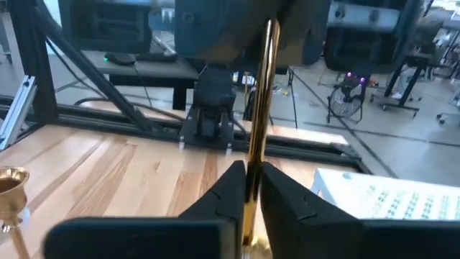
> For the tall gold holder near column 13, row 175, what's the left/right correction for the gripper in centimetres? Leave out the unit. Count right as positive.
-17.3
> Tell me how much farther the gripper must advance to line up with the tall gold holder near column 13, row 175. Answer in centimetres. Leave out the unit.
5.4
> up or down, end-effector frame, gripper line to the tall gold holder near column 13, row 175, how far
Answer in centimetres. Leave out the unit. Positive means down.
3.6
